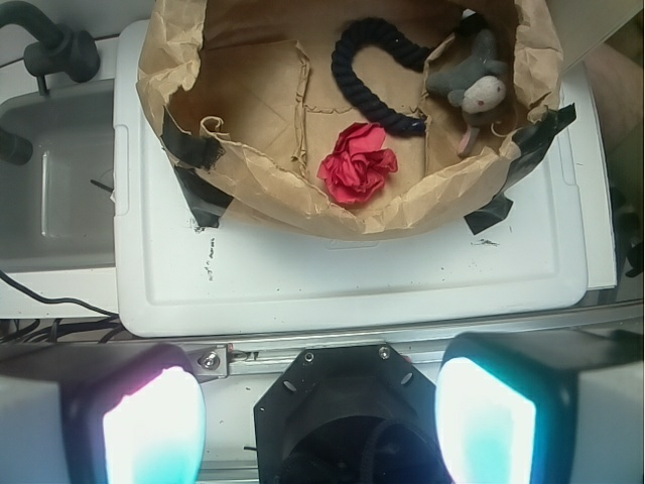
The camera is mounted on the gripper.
Q1. Say whether the white lid at (352, 277) is located less than 40 centimetres from the camera that shot this. Yes or no?
A1. yes

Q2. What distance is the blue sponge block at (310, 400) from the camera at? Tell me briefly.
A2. There isn't a blue sponge block in this view.

Q3. i need the depth for the point at (26, 327)
Use a full sentence.
A3. The point at (26, 327) appears at a camera distance of 28.8 centimetres.

